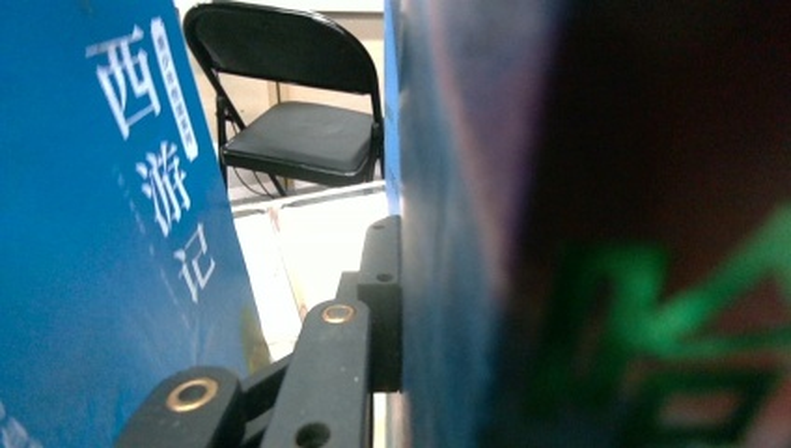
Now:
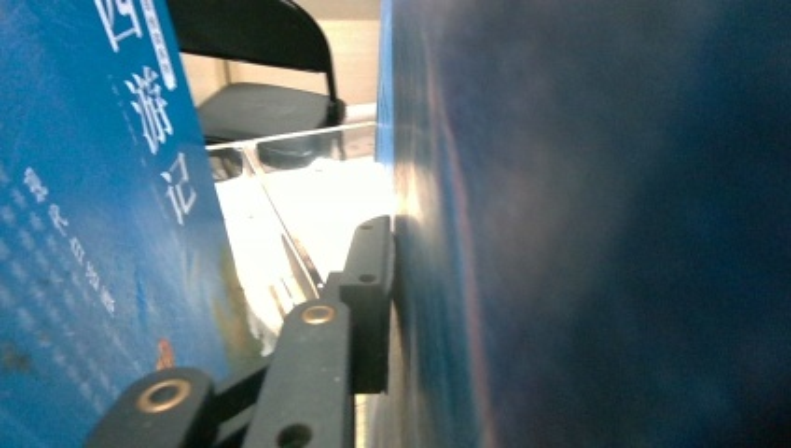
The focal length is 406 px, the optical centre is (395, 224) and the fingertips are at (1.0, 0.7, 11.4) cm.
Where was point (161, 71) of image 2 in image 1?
[182, 142]
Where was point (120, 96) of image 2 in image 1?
[127, 185]
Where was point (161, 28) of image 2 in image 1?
[184, 98]
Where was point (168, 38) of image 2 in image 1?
[192, 106]
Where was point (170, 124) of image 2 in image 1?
[189, 196]
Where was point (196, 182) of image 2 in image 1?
[217, 248]
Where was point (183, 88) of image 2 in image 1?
[208, 153]
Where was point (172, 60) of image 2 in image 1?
[195, 128]
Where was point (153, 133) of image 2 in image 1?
[167, 212]
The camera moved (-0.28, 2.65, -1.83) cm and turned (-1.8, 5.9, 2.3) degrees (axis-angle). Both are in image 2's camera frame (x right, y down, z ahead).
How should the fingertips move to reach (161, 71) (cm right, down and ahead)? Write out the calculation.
Same point in image 1: (182, 142)
Lens distortion: small
With the camera's turn undone = (182, 142) rotated by (1.8, -5.9, -2.3) degrees = (120, 133)
Shift in y = 133 − 71 = 62 px
Pixels from centre = 133 − 224 = -91 px
Depth = (focal length × move down − pixels from centre × move ahead) / shift = (406 × 2.65 − (-91) × (-1.83)) / 62 = (1075.9 − 166.53) / 62 = 909.37 / 62 = 14.7 cm
Right of the camera = (x − centre x) × depth / focal length = (161 − 395) × 14.7 / 406 = -8.5 cm
Down from the camera = (y − centre y) × depth / focal length = (71 − 224) × 14.7 / 406 = -5.5 cm
Offset = (right, down, depth) − fingertips = (-8.5, -5.5, 14.7) − (1.0, 0.7, 11.4) = (-9.5, -6.2, 3.3) cm
Between the fingers? no
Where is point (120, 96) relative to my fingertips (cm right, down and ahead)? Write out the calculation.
Same point in image 1: (127, 185)
Lens distortion: small
With the camera's turn undone = (127, 185) rotated by (1.8, -5.9, -2.3) degrees = (60, 181)
Shift in y = 181 − 96 = 85 px
Pixels from centre = 181 − 224 = -43 px
Depth = (focal length × move down − pixels from centre × move ahead) / shift = (406 × 2.65 − (-43) × (-1.83)) / 85 = (1075.9 − 78.69) / 85 = 997.21 / 85 = 11.7 cm
Right of the camera = (x − centre x) × depth / focal length = (120 − 395) × 11.7 / 406 = -7.9 cm
Down from the camera = (y − centre y) × depth / focal length = (96 − 224) × 11.7 / 406 = -3.7 cm
Offset = (right, down, depth) − fingertips = (-7.9, -3.7, 11.7) − (1.0, 0.7, 11.4) = (-8.9, -4.4, 0.3) cm
Between the fingers? no
